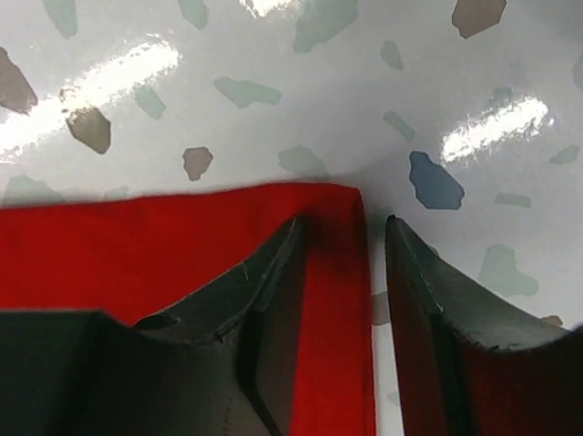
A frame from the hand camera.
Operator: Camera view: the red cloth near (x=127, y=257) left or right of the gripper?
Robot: left
